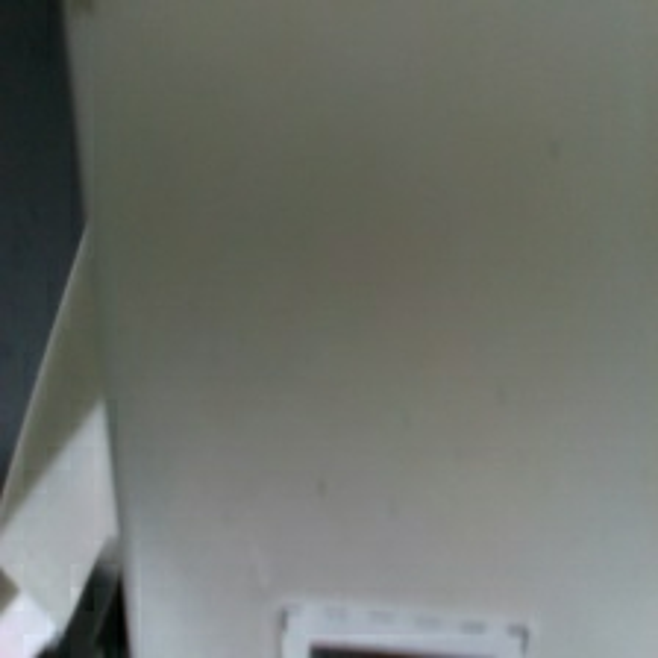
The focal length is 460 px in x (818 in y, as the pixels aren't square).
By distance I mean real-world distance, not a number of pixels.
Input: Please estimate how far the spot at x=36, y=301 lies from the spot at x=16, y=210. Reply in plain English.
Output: The straight-line distance between the spot at x=36, y=301 and the spot at x=16, y=210 is 25 millimetres.
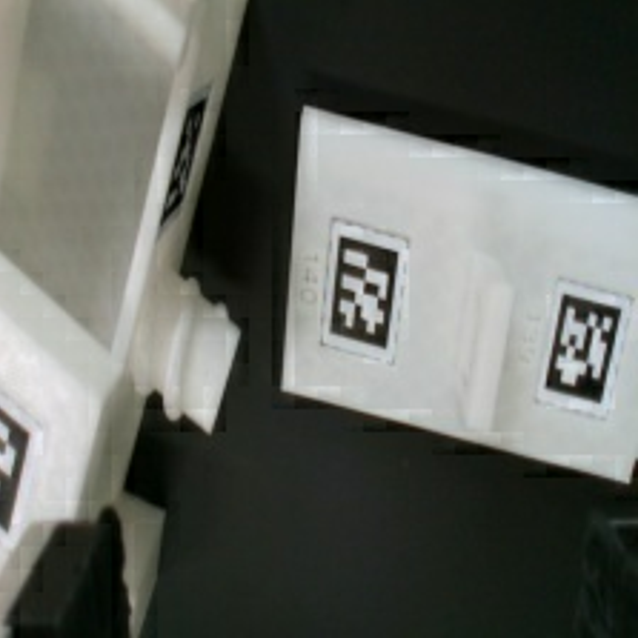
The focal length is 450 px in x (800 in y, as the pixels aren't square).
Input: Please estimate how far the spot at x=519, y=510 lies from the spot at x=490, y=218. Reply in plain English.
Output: The straight-line distance between the spot at x=519, y=510 and the spot at x=490, y=218 is 73 millimetres.
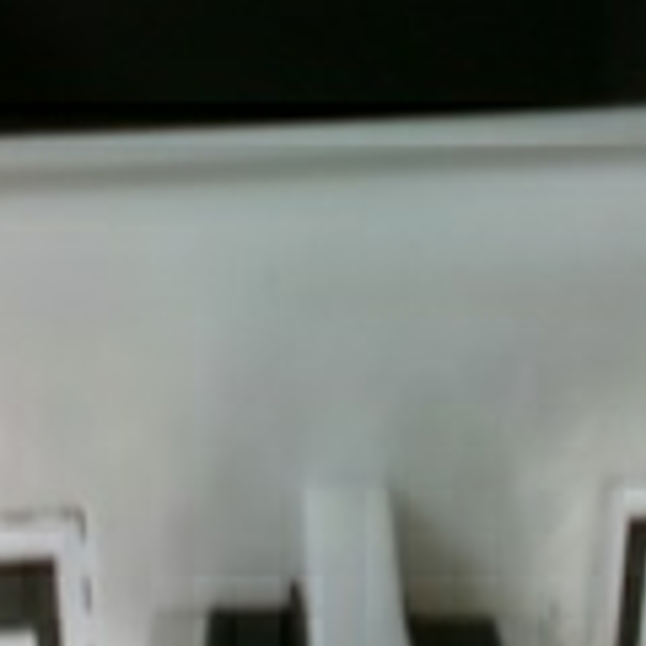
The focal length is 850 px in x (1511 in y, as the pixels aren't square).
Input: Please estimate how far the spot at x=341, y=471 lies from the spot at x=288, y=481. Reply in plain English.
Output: The straight-line distance between the spot at x=341, y=471 and the spot at x=288, y=481 is 7 millimetres.
